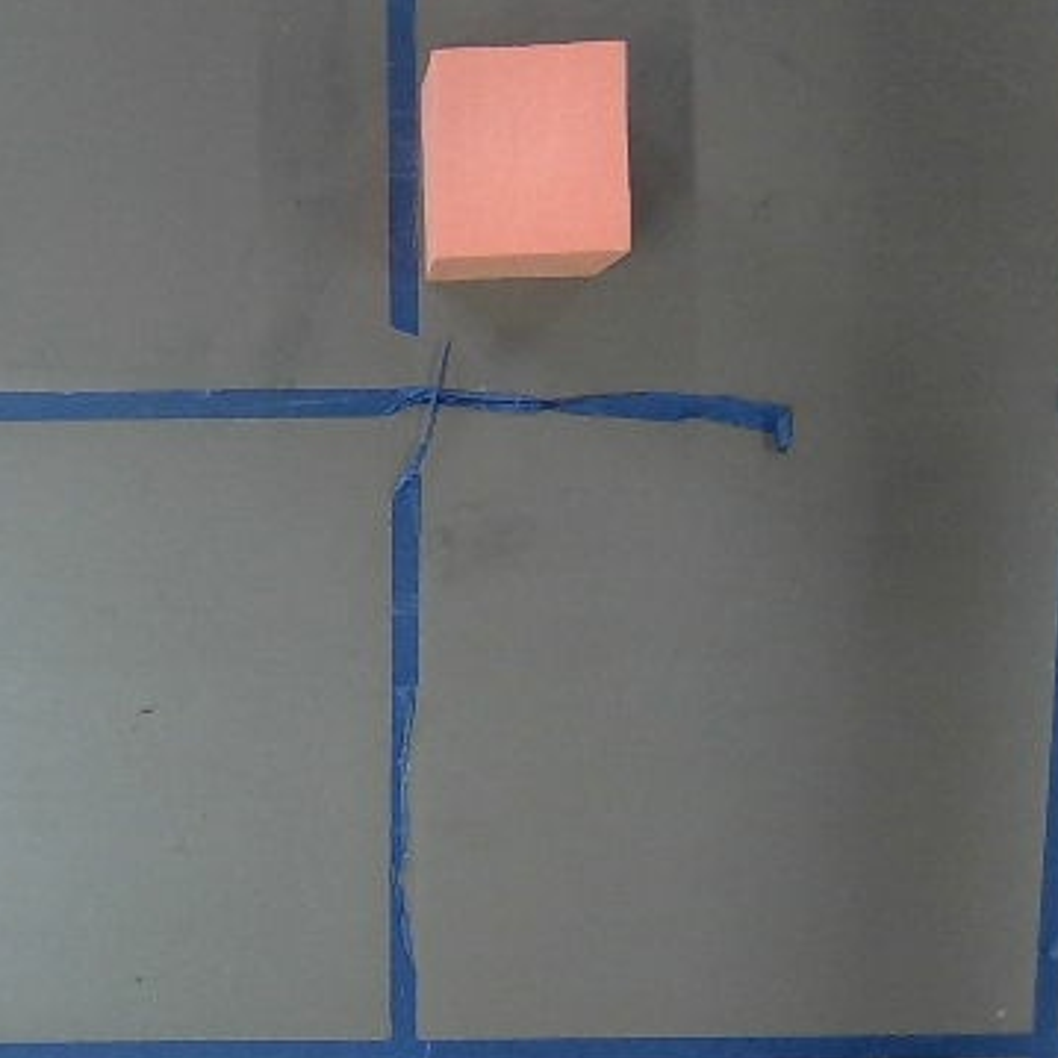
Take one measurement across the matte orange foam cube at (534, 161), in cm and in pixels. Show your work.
True span ≈ 6.0 cm
Edges: (426, 164), (626, 159)
Span in pixels = √((626 − 426)² + (164 − 159)²) = 200 px
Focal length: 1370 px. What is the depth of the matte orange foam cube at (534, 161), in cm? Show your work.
Depth = focal length × true span / span in pixels = 1370 × 6.0 / 200 = 41.1 cm
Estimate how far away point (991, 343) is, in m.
0.474
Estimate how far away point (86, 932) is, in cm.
49.9
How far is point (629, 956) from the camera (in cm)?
50.0
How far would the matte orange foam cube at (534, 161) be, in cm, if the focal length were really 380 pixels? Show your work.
Depth = focal length × true span / span in pixels = 380 × 6.0 / 200 = 11.4 cm
